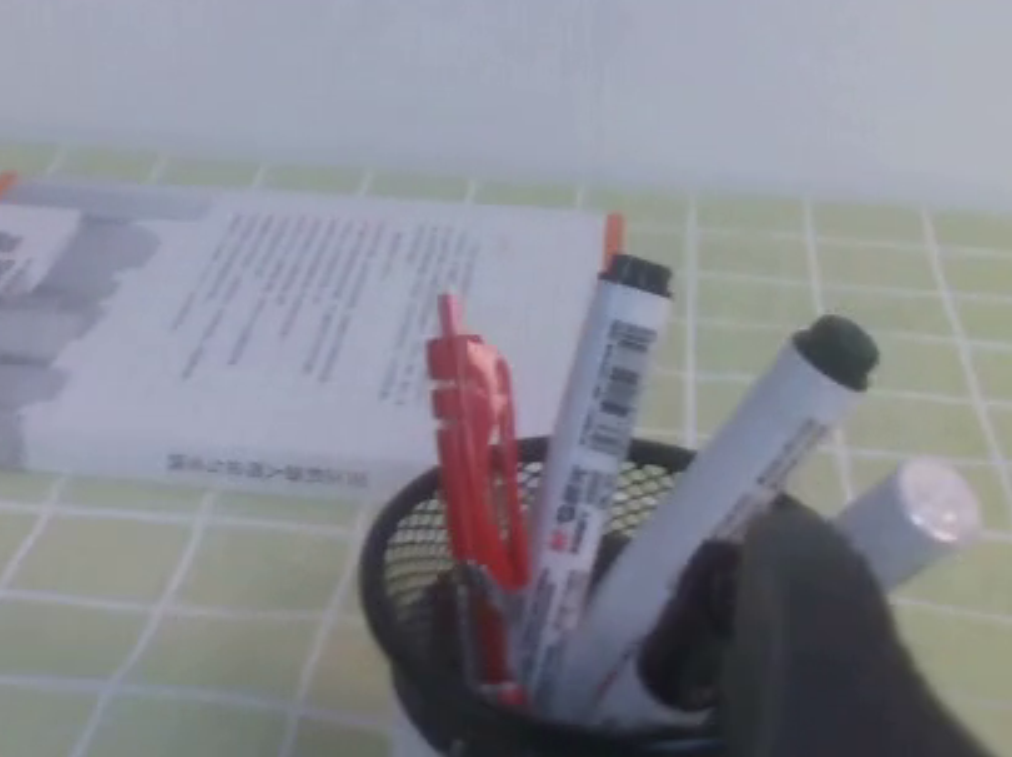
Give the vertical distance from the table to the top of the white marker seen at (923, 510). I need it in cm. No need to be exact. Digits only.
13

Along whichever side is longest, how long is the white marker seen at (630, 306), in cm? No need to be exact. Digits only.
8

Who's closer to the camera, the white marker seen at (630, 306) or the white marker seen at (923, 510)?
white marker seen at (923, 510)

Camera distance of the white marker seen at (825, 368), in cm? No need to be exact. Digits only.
27

